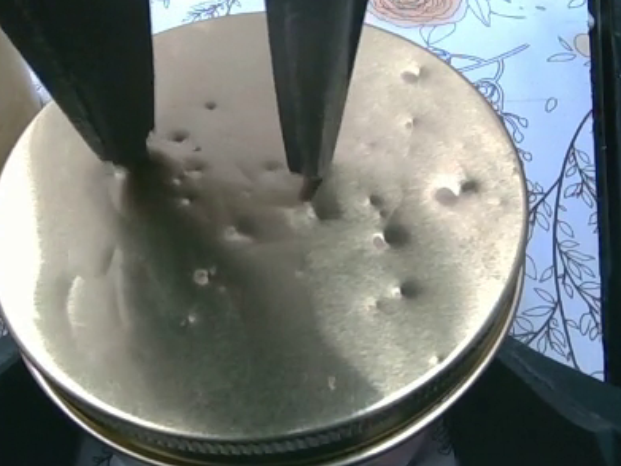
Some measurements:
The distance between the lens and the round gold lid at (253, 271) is 84 mm.
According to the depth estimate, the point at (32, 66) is 72 mm from the camera.
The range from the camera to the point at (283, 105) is 75 mm.
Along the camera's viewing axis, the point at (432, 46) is 217 mm out.
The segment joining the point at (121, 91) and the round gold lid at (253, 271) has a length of 30 mm.
